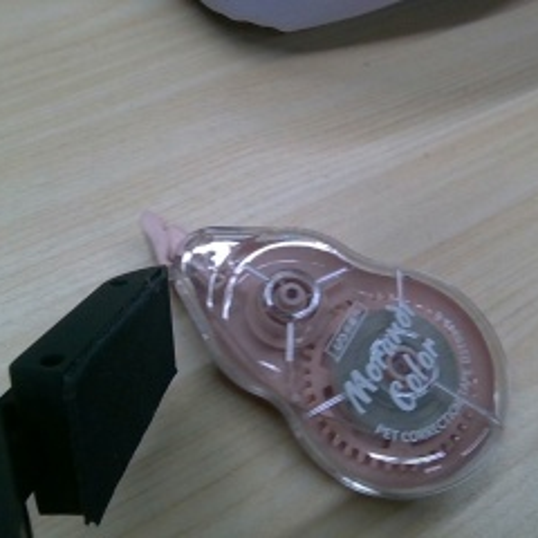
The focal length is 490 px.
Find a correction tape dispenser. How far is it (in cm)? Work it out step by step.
Position in the image: (348, 364)
Endpoints: (233, 226), (476, 462)
Apparent size = sqrt((476 - 233)**2 + (462 - 226)**2) = 339 px
True size ~ 8.0 cm
Distance from the camera = focal length * true size / apparent size = 490 * 8.0 / 339 = 11.6 cm
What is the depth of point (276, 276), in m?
0.116
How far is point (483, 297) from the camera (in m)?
0.134
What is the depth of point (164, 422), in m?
0.109
